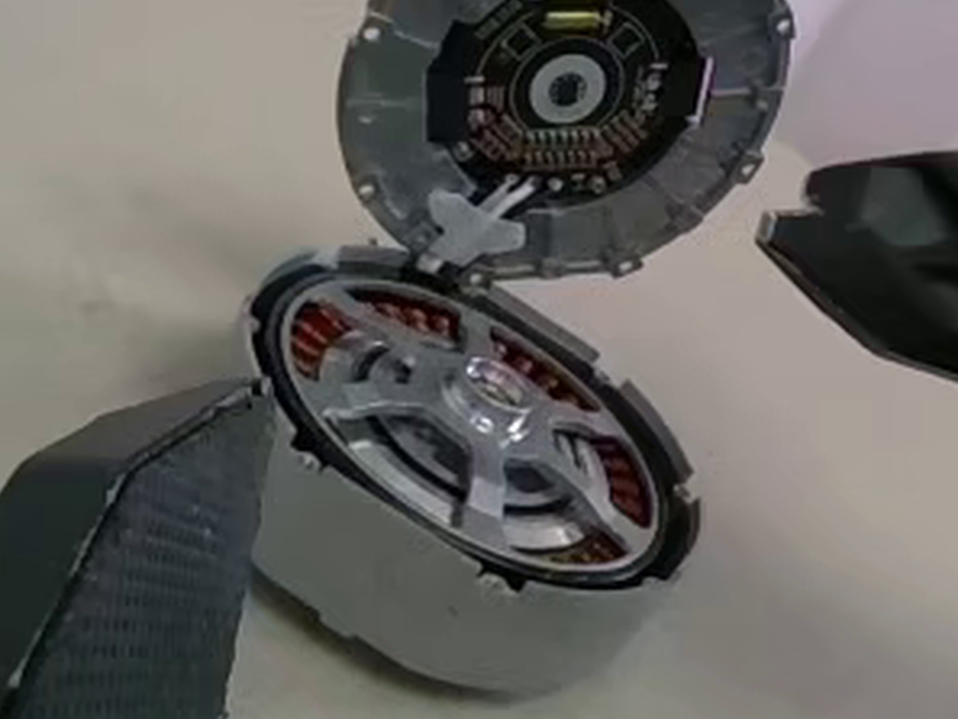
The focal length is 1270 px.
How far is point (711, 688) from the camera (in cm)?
26.2
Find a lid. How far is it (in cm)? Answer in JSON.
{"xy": [566, 69], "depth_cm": 22.0}
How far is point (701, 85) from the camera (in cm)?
22.2
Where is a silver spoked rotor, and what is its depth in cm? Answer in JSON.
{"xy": [456, 417], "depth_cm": 22.8}
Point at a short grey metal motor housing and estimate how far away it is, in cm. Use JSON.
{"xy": [385, 578], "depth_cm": 20.5}
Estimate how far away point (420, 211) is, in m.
0.234
